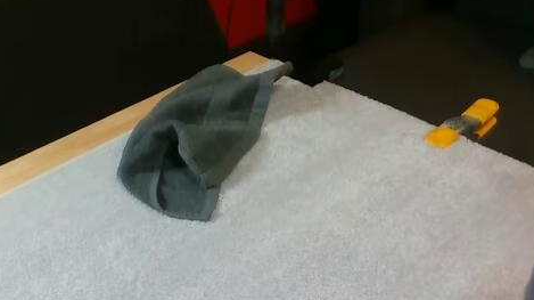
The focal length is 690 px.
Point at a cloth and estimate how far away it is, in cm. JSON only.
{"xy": [179, 155], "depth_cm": 71.5}
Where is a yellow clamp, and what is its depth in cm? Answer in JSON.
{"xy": [475, 123], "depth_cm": 80.2}
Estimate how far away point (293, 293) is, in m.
0.591
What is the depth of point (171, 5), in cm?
133.2
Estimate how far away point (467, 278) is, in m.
0.599
